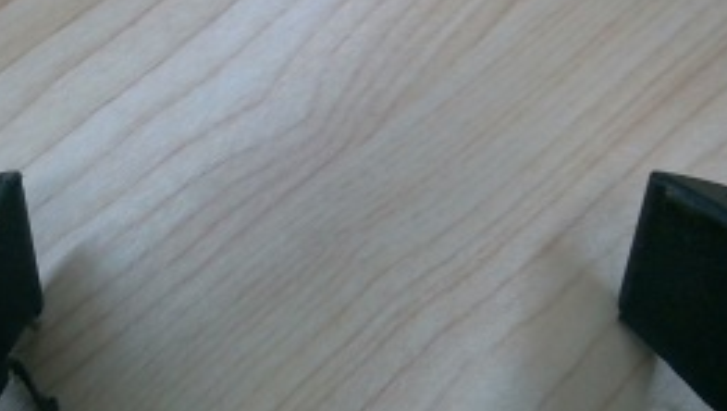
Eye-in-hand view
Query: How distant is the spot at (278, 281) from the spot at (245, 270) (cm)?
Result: 0.6 centimetres
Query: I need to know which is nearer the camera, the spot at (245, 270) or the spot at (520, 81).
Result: The spot at (245, 270)
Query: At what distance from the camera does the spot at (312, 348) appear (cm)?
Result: 9.1 centimetres
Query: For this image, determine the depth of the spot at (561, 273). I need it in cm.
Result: 10.2 centimetres
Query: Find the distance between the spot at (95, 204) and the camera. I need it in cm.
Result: 9.6 centimetres
